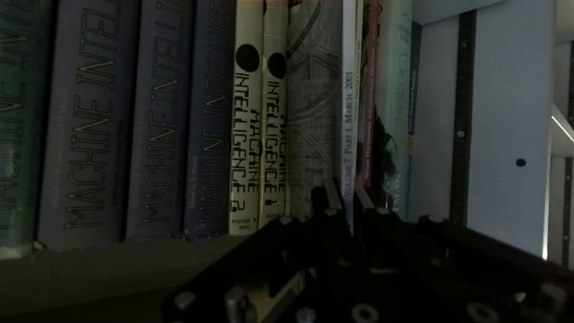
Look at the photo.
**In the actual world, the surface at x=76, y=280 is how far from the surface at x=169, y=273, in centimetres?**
approx. 10.1cm

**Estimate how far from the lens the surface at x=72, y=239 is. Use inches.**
approx. 6.9in

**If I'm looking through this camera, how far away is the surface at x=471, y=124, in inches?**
approx. 13.0in

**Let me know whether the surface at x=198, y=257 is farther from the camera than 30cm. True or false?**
true

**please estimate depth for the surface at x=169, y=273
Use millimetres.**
approx. 389mm

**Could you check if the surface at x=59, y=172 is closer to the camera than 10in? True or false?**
true

